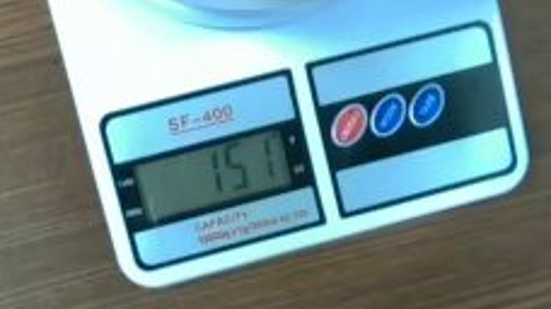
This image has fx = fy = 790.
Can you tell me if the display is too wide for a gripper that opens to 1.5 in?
no
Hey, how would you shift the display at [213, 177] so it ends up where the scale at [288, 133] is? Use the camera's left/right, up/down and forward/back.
right 1.0 in, up 0.6 in, forward 0.0 in
